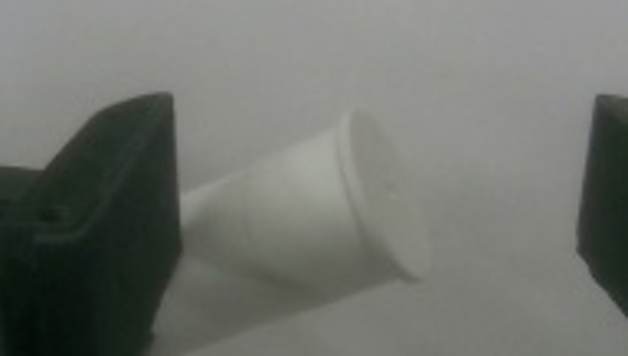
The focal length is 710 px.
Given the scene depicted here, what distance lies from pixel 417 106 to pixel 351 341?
0.074 m

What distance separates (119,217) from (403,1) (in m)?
0.183

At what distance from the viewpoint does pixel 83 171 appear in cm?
7.8

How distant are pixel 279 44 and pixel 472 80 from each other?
70mm

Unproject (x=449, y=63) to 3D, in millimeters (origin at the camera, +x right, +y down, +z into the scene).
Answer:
(42, -35, 216)

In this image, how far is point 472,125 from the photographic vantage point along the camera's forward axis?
0.655ft

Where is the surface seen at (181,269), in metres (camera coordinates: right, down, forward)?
(-0.022, 0.015, 0.121)

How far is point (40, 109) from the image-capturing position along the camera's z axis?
0.836 ft

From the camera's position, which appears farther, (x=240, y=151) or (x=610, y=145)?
(x=240, y=151)

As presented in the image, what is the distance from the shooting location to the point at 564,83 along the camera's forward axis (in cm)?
20.0

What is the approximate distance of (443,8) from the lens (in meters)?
0.231

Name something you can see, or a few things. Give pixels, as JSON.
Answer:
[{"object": "white cap", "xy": [371, 194]}]

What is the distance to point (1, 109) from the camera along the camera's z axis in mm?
261

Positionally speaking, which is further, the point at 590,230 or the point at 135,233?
the point at 590,230

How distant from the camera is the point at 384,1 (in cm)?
24.2

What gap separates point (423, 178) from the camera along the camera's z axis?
194 mm

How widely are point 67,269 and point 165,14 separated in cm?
21.8

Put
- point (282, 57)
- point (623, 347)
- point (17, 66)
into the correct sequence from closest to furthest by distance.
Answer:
point (623, 347)
point (282, 57)
point (17, 66)
